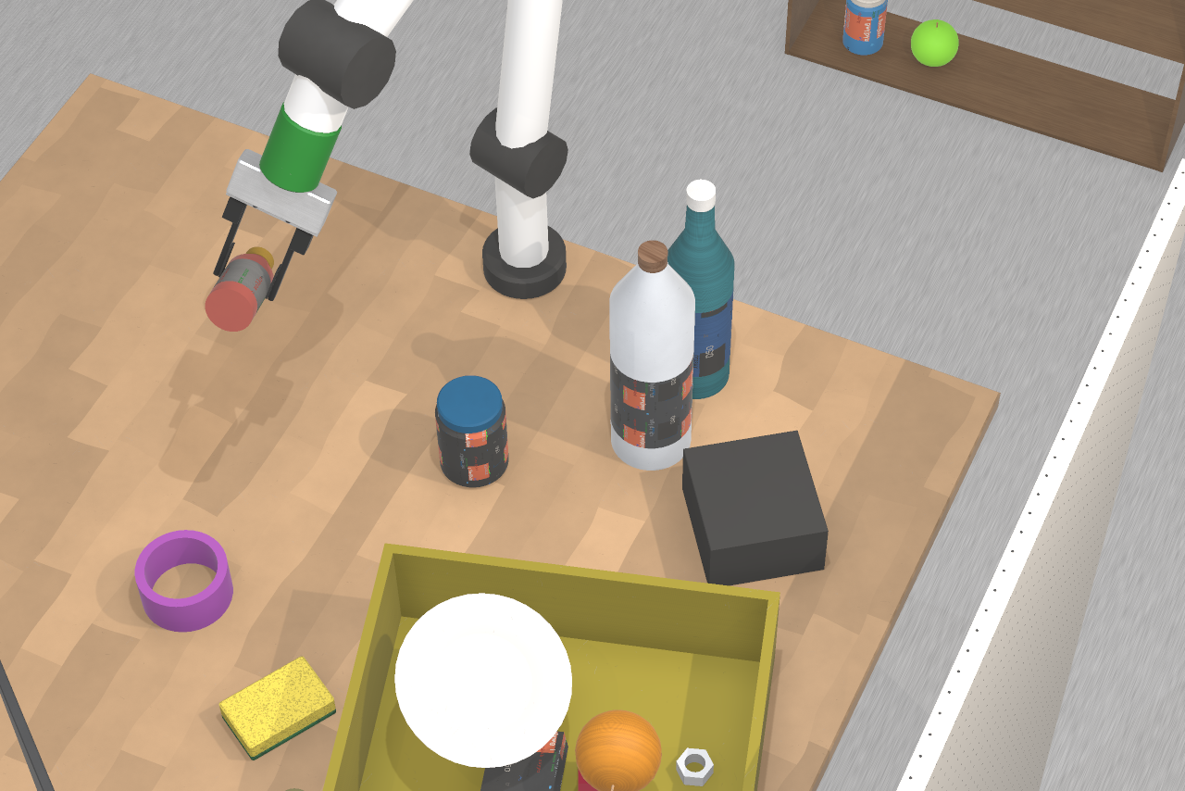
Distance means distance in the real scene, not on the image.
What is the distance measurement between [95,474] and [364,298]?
1.221 feet

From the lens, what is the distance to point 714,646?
2574 mm

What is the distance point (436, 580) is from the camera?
8.388 ft

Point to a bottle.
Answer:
(651, 362)

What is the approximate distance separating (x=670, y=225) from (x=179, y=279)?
136.6cm

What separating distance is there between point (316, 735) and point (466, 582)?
21.6cm

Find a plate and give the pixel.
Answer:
(483, 680)

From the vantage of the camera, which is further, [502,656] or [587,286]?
[587,286]

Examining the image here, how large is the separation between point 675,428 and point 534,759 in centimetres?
41.3

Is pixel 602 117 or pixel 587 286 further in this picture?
pixel 602 117

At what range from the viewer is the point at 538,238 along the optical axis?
2.840 metres

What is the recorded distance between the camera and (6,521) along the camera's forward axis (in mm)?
2706

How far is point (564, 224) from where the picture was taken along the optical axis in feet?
13.558

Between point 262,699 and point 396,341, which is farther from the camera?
point 396,341

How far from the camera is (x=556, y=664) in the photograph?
8.105ft

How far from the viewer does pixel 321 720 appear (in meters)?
2.547

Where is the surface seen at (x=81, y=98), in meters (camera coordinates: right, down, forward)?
(-0.627, -0.364, 3.093)

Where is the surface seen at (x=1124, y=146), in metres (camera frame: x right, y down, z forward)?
(0.889, -0.416, 4.213)

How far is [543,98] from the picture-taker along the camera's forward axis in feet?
8.805
